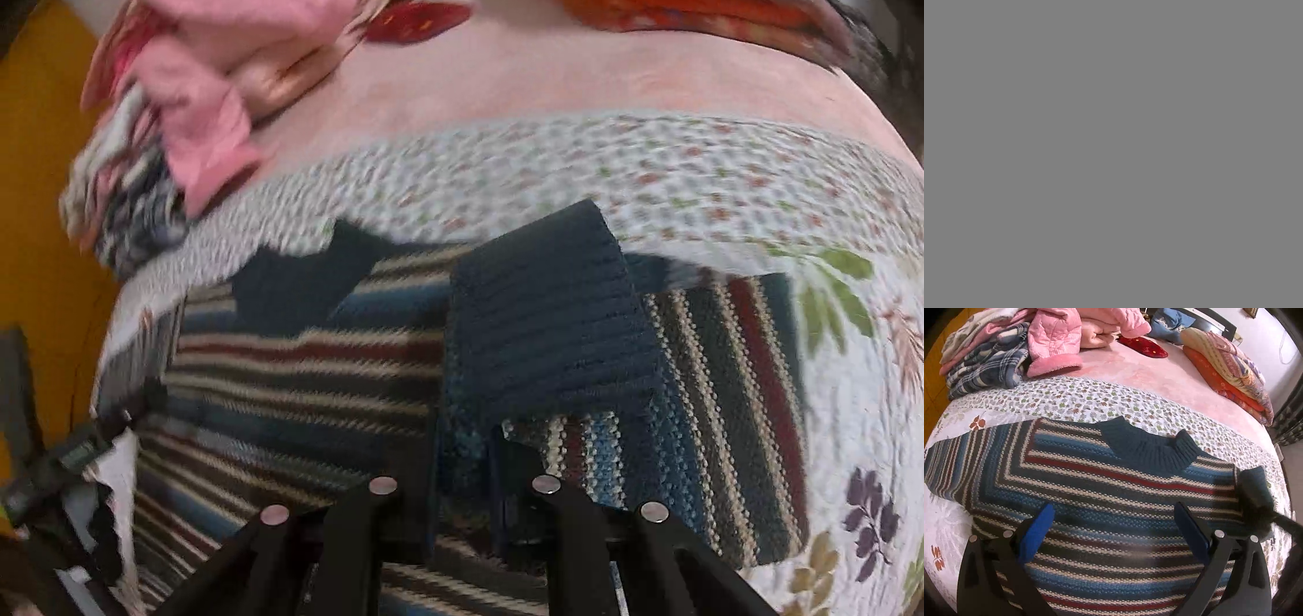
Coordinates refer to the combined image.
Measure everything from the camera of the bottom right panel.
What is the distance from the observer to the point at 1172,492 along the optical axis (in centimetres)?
21.3

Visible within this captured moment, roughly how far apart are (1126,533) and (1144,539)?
26 millimetres

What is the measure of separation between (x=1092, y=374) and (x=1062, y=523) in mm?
373

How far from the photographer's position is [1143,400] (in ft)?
1.045

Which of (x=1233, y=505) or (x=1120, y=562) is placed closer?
(x=1120, y=562)

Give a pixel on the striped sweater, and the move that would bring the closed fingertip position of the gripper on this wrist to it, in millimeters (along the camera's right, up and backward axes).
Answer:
(1104,488), offset (-14, 1, -70)

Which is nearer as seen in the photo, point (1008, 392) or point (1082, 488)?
point (1082, 488)

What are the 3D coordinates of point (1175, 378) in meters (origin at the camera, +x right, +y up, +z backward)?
(0.223, 0.313, -0.435)

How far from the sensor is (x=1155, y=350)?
50.9 centimetres

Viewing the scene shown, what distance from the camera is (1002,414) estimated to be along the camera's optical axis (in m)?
0.238

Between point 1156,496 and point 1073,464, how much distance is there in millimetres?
133

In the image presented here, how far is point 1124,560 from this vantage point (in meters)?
0.157

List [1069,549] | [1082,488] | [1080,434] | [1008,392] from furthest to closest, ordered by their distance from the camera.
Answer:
1. [1008,392]
2. [1080,434]
3. [1082,488]
4. [1069,549]

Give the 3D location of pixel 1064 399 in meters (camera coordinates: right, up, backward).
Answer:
(-0.107, 0.139, -0.277)

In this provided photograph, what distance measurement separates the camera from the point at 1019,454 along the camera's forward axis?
0.659 feet

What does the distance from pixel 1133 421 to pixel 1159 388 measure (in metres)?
0.190

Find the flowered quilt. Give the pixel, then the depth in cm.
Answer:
(1076, 403), 27.6 cm

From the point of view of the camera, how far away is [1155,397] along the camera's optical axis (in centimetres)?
33.5

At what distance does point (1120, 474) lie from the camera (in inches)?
8.39
